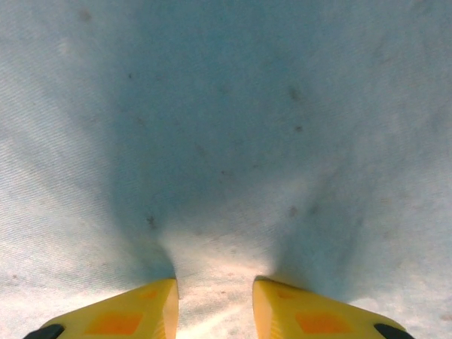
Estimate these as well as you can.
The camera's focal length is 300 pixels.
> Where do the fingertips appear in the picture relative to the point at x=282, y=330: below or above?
Above.
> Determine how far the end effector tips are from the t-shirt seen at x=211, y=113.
Roughly 2.3 inches.
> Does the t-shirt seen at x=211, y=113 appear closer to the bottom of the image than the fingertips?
No.
